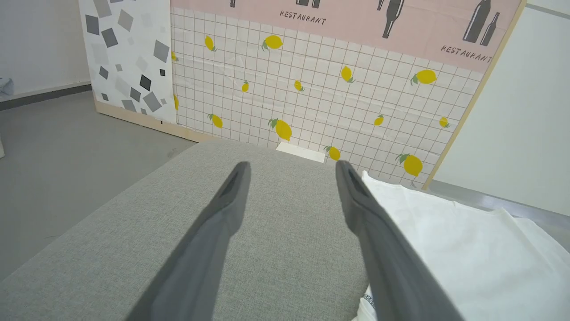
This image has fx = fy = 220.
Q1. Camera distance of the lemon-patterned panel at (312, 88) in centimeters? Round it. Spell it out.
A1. Ninety-two centimetres.

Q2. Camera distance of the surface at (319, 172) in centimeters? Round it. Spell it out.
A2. Forty-six centimetres.

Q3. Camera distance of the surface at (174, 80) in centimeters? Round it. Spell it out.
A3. One hundred six centimetres.

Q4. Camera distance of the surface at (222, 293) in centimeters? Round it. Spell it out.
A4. Twenty-three centimetres.

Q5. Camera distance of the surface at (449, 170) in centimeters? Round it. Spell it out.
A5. One hundred eight centimetres.

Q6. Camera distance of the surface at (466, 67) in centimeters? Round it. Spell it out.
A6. Seventy-six centimetres.

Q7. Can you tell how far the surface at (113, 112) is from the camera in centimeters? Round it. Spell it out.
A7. One hundred twenty-five centimetres.

